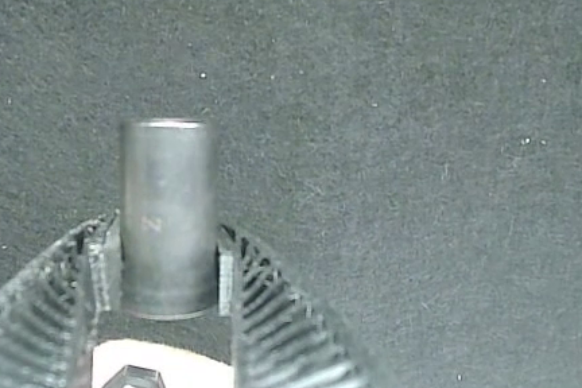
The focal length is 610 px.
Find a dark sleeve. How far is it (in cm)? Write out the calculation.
Location: (165, 209)
Edge pixels: (169, 119), (169, 318)
Span in the image = 318 - 119 = 199 px
Actual span ≈ 3.7 cm
Depth = focal length * actual span / span in the image = 610 * 3.7 / 199 = 11.3 cm
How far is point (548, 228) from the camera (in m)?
0.21
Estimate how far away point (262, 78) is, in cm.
19.6
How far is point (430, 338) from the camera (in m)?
0.22
